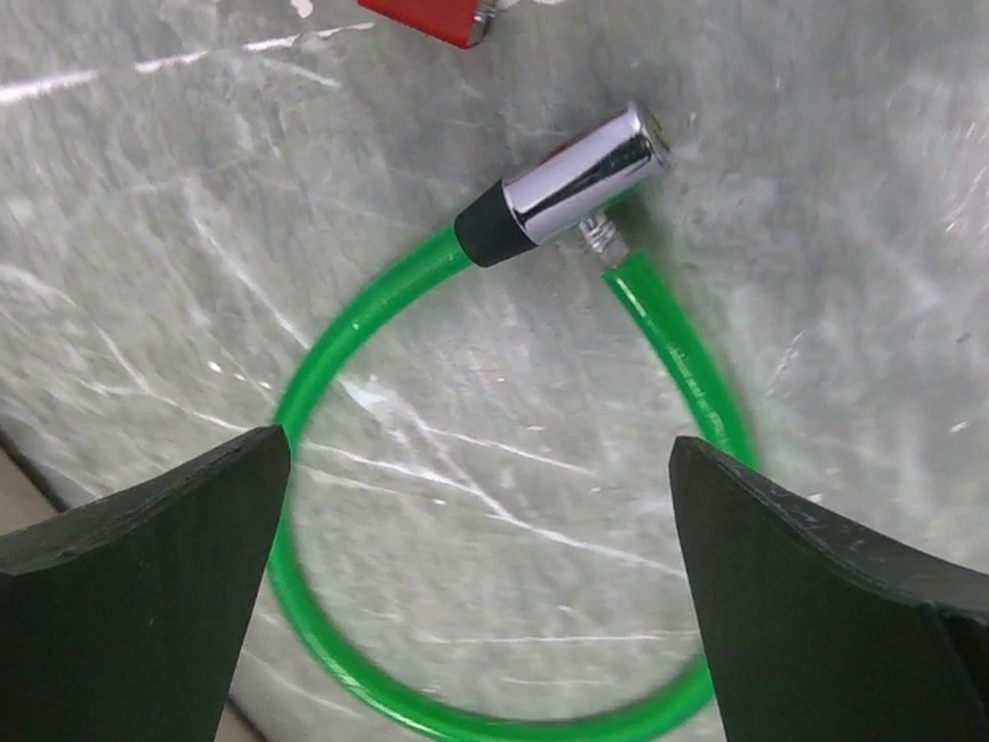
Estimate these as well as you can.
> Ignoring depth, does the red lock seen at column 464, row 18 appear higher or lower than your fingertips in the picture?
higher
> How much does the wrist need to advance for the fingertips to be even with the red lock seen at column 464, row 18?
approximately 87 mm
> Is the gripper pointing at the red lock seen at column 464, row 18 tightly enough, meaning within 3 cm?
no
